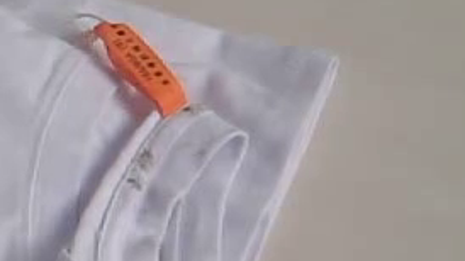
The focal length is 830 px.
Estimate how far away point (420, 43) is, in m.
0.38
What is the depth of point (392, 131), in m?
0.36
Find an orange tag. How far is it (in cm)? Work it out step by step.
Location: (133, 58)
Edge pixels: (98, 23), (182, 107)
Apparent span = √((182 - 98)² + (107 - 23)²) = 119 px
Real span ≈ 5.4 cm
Depth = focal length × real span / apparent span = 830 × 5.4 / 119 = 37.7 cm
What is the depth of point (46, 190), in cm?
34.3
